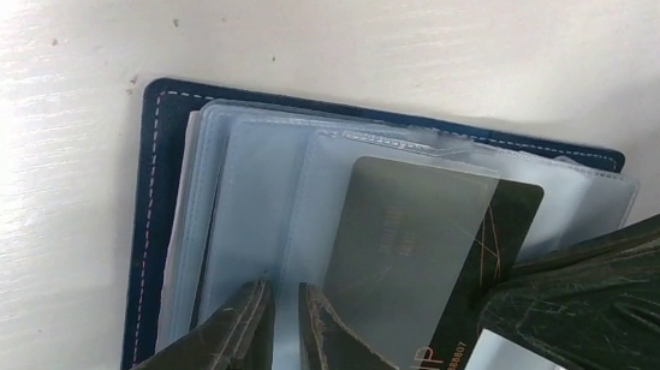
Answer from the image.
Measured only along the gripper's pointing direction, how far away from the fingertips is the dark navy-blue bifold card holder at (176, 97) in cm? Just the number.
2.8
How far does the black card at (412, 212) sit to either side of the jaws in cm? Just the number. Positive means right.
3.7
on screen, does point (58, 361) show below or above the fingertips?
below
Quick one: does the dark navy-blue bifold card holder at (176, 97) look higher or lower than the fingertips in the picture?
higher
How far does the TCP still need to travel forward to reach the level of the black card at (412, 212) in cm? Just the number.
1.5
